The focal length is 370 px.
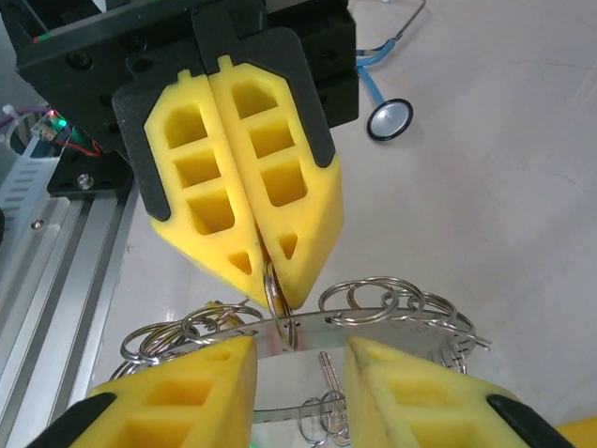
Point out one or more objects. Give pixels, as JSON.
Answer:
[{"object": "keyring", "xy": [392, 305]}]

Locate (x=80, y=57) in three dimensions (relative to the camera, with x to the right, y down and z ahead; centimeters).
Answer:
(-6.3, -4.8, 10.4)

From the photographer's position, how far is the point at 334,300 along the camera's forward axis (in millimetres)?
256

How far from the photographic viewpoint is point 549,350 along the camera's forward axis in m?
0.231

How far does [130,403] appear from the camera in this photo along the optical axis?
0.061 metres

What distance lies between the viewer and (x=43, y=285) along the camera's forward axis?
26.7cm

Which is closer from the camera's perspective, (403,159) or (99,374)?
(99,374)

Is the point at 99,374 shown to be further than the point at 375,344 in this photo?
Yes

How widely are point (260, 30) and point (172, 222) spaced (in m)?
0.057

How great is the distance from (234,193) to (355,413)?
0.058 metres

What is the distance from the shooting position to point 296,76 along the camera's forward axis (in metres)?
0.097

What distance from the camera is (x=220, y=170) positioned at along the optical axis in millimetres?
93

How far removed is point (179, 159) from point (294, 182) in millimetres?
30

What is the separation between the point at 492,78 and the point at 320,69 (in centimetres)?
35.7

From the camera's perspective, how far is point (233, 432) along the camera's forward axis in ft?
0.220

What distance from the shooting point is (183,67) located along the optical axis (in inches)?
4.03

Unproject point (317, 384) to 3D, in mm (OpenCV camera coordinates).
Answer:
(12, 97, 222)

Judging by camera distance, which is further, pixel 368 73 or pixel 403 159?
pixel 368 73
